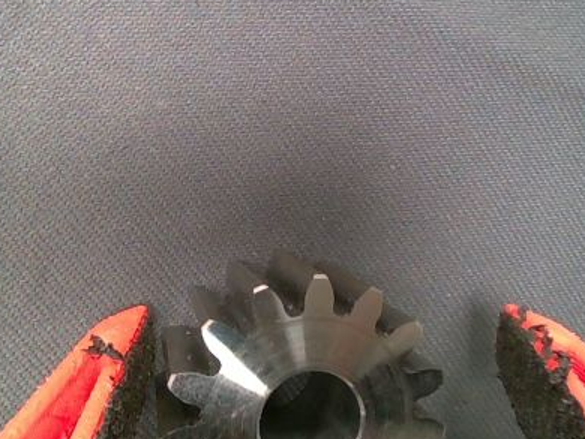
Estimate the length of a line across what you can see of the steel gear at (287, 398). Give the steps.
Physical size ≈ 3.9 cm
Opposite edges: (159, 398), (420, 398)
Size in the image = 420 − 159 = 261 px
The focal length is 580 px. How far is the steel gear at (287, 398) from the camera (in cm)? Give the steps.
Depth = focal length × physical size / size in the image = 580 × 3.9 / 261 = 8.7 cm
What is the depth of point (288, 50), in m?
0.11
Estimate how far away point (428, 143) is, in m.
0.11
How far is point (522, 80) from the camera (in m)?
0.12
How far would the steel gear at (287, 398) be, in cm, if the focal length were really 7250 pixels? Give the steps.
Depth = focal length × physical size / size in the image = 7250 × 3.9 / 261 = 108.3 cm
